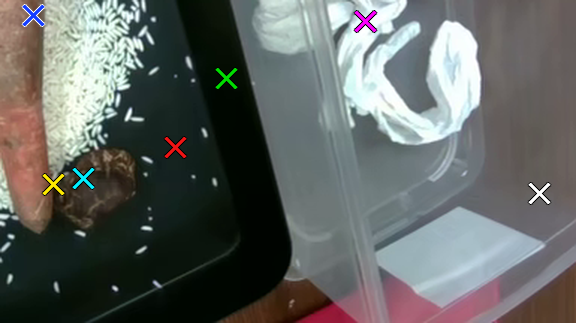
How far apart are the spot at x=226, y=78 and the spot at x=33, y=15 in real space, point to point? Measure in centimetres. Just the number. 9.2
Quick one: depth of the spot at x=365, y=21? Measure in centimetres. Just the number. 27.5
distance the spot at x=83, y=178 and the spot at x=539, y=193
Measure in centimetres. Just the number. 27.7
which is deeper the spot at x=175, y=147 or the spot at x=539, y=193 spot at x=539, y=193
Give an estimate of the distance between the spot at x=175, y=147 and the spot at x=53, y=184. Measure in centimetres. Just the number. 6.6
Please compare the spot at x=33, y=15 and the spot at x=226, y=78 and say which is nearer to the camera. spot at x=33, y=15
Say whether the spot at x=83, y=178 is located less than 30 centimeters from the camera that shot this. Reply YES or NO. YES
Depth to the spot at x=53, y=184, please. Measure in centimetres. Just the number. 22.0
